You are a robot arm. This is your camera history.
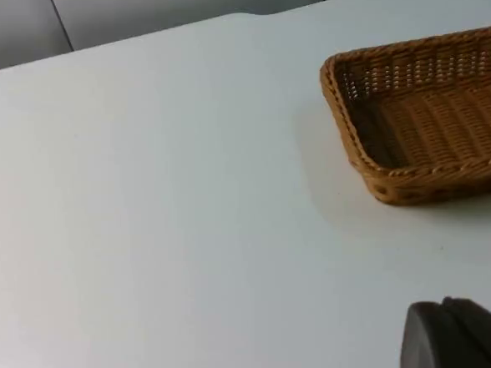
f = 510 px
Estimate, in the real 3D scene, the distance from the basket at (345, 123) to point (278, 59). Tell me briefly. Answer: The basket at (345, 123) and point (278, 59) are 21.9 cm apart.
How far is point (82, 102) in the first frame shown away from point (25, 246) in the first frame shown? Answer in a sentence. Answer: The direct distance between point (82, 102) in the first frame shown and point (25, 246) in the first frame shown works out to 22.6 cm.
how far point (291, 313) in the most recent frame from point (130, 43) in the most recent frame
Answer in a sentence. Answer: The segment joining point (291, 313) in the most recent frame and point (130, 43) in the most recent frame has a length of 49.1 cm.
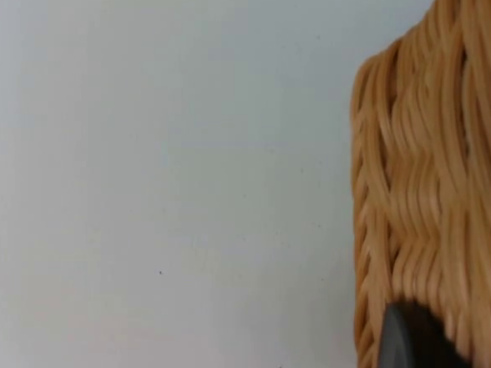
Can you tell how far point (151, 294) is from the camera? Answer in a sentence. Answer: The estimated depth of point (151, 294) from the camera is 19.5 cm.
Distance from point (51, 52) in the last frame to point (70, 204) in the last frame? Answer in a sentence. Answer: Measured in 3D, the distance from point (70, 204) in the last frame to point (51, 52) in the last frame is 5.4 cm.
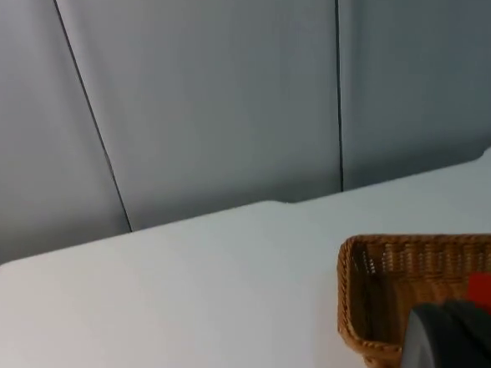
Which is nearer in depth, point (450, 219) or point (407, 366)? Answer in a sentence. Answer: Checking point (450, 219) against point (407, 366), the one with less depth is point (407, 366).
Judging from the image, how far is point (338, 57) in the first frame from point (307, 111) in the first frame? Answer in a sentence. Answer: As the crow flies, point (338, 57) in the first frame to point (307, 111) in the first frame is 7.3 cm.
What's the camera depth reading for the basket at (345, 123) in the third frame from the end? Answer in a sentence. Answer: The photo places the basket at (345, 123) in the third frame from the end at a depth of 49.6 cm.
